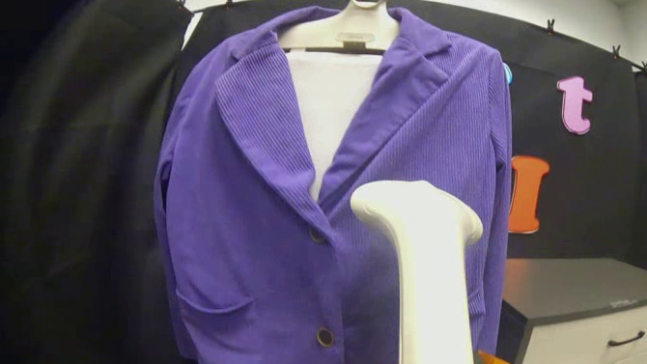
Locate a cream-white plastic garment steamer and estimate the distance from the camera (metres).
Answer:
(427, 329), 0.102 metres

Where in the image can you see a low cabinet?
[601, 320]

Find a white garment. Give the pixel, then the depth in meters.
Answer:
(330, 107), 0.353 meters

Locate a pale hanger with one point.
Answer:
(350,28)

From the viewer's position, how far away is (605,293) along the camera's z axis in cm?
36.5

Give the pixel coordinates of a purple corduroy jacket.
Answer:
(267, 262)

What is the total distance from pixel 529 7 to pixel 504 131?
69.62 inches

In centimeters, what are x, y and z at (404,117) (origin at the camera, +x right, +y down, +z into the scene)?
(8.3, -8.3, 33.4)

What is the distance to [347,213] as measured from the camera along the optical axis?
1.042 feet

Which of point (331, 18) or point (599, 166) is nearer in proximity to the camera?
point (331, 18)

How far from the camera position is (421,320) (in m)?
0.11

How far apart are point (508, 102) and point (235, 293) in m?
0.43

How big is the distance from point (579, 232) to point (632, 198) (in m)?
0.37

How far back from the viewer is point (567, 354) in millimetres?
312

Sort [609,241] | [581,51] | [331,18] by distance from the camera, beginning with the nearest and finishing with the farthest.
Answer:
[331,18] < [609,241] < [581,51]

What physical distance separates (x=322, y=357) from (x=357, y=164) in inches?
9.47

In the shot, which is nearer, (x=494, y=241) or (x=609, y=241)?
(x=494, y=241)

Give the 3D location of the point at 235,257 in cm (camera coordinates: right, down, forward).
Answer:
(-10.1, 8.7, 33.2)

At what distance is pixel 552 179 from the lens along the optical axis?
36.78 inches

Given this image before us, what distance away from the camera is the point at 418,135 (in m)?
0.33

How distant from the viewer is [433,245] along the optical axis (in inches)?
5.33

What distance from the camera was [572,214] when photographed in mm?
917
